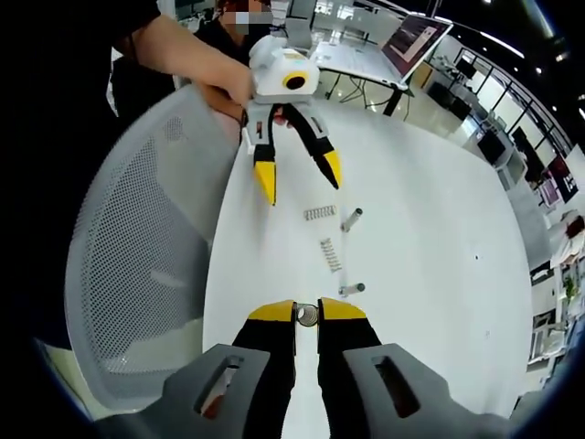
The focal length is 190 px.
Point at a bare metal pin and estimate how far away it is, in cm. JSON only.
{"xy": [350, 221], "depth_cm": 28.3}
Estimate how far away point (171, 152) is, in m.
0.212
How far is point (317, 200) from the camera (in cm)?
33.1
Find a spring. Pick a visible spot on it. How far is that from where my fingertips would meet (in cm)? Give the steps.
Where the fingertips would meet: pixel (306, 305), depth ≈ 12.5 cm
Spring: pixel (325, 244), depth ≈ 29.5 cm
Ahead = object depth - fingertip depth = 29.5 - 12.5 = 17.0 cm
Right of the fingertips ≈ 3.4 cm
Down from the fingertips ≈ -1.9 cm
Straight-line distance = sqrt(ahead^2 + right^2 + down^2) = sqrt(17.0^2 + 3.4^2 + (-1.9)^2) = 17.4 cm
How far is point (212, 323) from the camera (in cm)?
21.2
